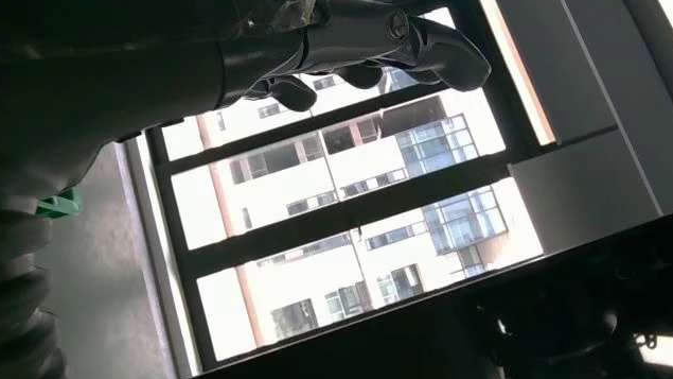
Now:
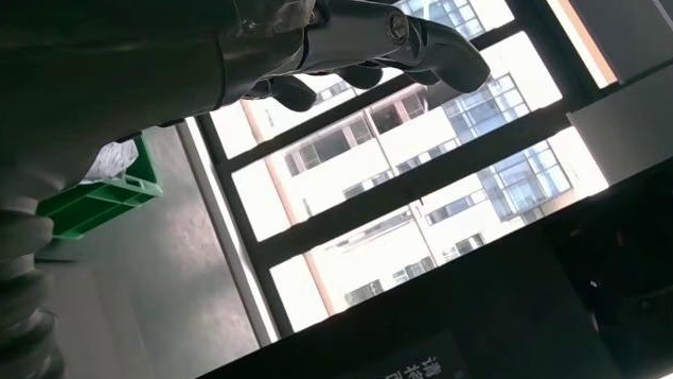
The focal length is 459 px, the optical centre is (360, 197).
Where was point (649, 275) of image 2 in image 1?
[542, 357]
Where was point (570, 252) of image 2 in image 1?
[475, 326]
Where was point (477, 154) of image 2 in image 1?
[422, 190]
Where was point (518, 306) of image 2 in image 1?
[420, 373]
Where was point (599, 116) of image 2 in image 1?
[536, 171]
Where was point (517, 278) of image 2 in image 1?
[423, 346]
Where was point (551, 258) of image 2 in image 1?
[456, 330]
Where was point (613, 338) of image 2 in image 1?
out of view
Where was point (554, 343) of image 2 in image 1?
out of view
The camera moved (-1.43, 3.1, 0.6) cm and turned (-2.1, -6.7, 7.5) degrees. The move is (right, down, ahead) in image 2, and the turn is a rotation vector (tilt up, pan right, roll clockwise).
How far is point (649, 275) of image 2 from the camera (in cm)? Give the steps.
Same point in image 1: (542, 357)
Lens distortion: small
Corrected for the turn = (542, 357) rotated by (2.1, 6.7, -7.5) degrees = (624, 317)
Shift in y = 317 - 275 = 42 px
Pixels from centre = 317 - 197 = 120 px
Depth = (focal length * move down - pixels from centre * move ahead) / shift = (459 * 3.1 - 120 * 0.6) / 42 = (1422.9 - 72) / 42 = 1350.9 / 42 = 32.2 cm
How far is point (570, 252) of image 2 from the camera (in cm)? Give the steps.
Same point in image 1: (475, 326)
Lens distortion: small
Corrected for the turn = (475, 326) rotated by (2.1, 6.7, -7.5) degrees = (548, 293)
Shift in y = 293 - 252 = 41 px
Pixels from centre = 293 - 197 = 96 px
Depth = (focal length * move down - pixels from centre * move ahead) / shift = (459 * 3.1 - 96 * 0.6) / 41 = (1422.9 - 57.6) / 41 = 1365.3 / 41 = 33.3 cm
